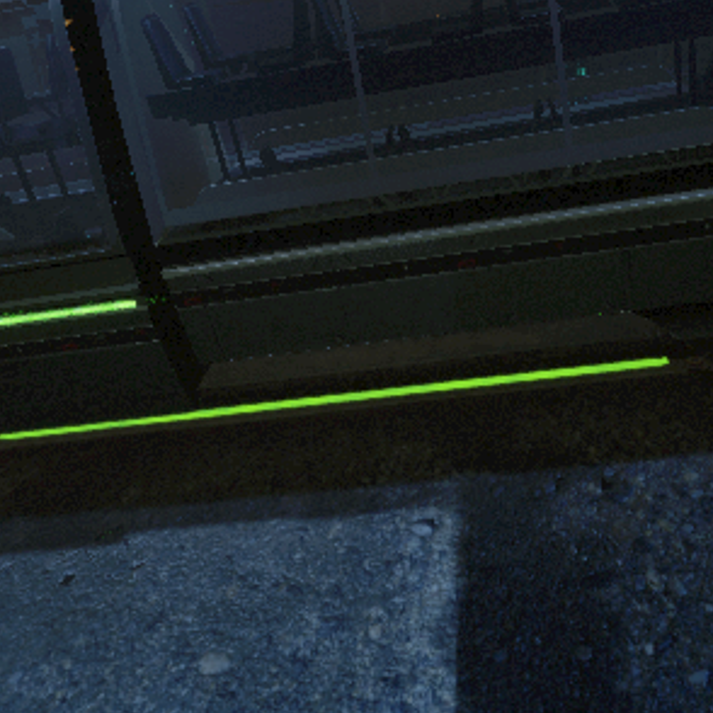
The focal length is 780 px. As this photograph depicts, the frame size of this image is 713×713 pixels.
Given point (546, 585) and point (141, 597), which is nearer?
point (546, 585)

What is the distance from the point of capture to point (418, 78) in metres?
7.75

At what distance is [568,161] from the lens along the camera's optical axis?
6.85m

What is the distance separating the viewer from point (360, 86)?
6909 mm

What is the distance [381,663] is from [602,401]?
13.9ft

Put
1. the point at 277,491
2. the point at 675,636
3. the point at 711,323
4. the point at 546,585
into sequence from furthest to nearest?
the point at 277,491, the point at 711,323, the point at 546,585, the point at 675,636

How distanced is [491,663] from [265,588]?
7.99 feet

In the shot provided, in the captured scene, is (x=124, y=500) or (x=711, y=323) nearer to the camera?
(x=711, y=323)

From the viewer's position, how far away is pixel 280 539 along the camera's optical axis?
28.4 ft

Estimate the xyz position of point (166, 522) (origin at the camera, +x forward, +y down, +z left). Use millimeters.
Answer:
(9347, 1831, 2142)

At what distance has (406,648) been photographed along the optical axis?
23.2 feet

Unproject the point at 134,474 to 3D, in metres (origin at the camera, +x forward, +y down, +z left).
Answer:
(10.35, 1.42, 2.79)

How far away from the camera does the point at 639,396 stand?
934 centimetres

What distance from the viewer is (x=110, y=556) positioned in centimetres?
905

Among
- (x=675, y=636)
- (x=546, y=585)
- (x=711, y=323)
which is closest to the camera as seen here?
(x=675, y=636)

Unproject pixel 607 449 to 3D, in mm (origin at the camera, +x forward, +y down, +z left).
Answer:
(8647, 990, -2814)

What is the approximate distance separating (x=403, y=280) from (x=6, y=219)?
570 cm

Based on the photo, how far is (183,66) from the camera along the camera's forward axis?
7.93m

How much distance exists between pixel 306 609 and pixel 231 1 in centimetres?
2086

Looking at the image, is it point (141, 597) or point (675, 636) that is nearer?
point (675, 636)

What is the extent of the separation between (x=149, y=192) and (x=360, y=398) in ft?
12.2

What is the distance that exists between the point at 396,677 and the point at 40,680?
338 cm

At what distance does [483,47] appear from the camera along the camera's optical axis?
680cm
